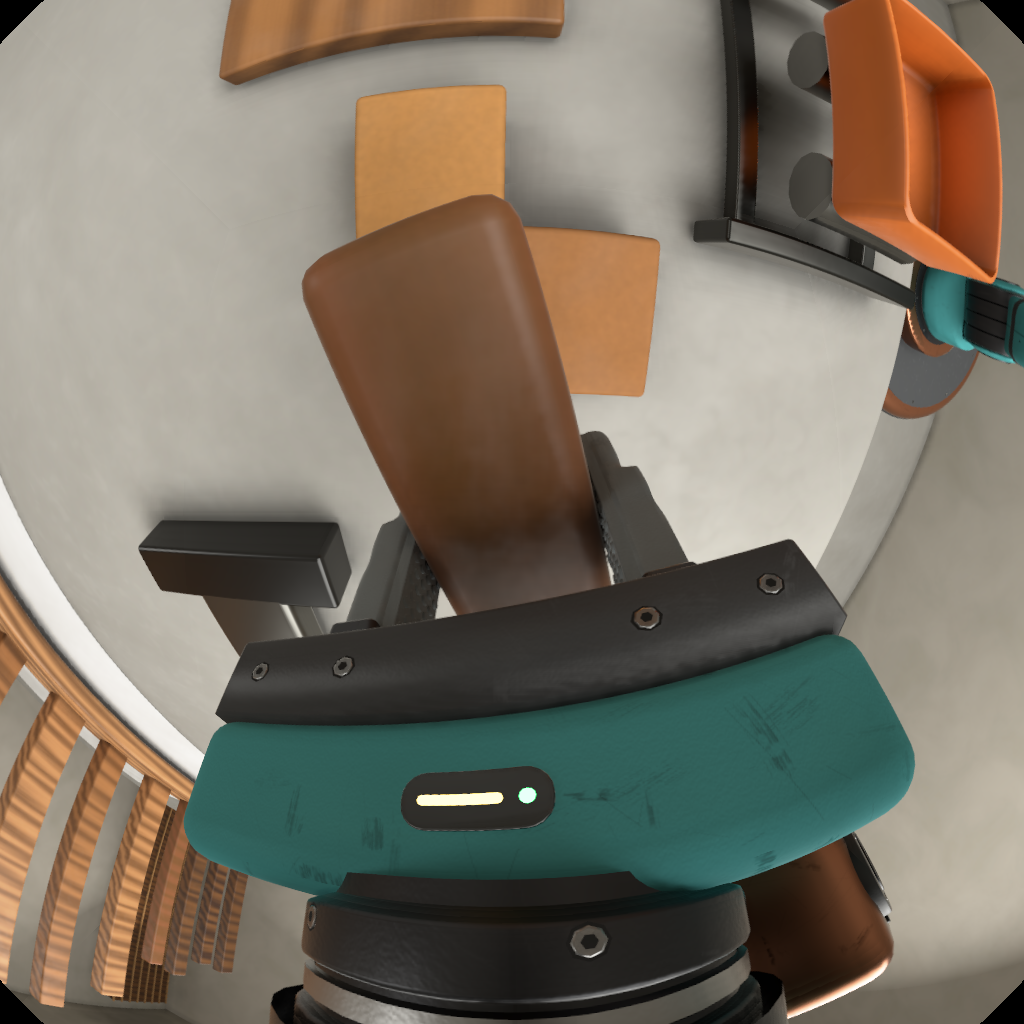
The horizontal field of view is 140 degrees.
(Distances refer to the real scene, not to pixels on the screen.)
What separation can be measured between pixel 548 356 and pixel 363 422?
0.141ft

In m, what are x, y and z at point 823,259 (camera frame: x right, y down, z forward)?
(0.192, -0.155, 0.173)

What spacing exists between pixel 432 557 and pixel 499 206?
0.09 m

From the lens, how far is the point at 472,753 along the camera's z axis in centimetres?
4.7

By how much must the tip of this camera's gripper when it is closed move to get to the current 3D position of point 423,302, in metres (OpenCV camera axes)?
(-0.017, -0.027, -0.079)

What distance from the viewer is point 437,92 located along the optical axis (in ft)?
0.41

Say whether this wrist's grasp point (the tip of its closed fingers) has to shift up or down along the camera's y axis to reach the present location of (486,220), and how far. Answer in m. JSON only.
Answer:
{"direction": "up", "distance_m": 0.041}

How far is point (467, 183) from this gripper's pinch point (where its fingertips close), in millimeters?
144

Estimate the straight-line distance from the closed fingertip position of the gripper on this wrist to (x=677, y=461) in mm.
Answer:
207

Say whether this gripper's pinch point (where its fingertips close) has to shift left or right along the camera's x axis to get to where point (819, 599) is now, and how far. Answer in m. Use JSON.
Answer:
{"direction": "right", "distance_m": 0.046}

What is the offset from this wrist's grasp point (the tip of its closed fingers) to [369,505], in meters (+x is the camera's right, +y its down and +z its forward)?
(-0.116, 0.008, 0.175)

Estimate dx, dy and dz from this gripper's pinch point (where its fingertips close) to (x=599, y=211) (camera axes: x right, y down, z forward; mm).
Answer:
(55, -173, 57)

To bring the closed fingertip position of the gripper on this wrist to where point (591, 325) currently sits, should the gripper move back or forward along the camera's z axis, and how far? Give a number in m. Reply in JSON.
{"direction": "forward", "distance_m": 0.046}

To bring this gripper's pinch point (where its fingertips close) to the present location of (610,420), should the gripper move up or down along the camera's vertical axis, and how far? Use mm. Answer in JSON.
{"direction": "up", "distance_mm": 53}

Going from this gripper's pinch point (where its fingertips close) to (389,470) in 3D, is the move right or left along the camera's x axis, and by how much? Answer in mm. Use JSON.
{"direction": "left", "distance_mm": 29}

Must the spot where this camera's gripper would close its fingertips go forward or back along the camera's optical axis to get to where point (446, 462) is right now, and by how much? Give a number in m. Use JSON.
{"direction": "back", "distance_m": 0.059}

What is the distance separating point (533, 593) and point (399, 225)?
9.8 centimetres

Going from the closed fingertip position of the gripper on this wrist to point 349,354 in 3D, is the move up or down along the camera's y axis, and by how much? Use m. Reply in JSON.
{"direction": "up", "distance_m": 0.019}

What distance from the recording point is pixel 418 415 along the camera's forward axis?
8.7cm

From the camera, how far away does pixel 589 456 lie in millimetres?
128
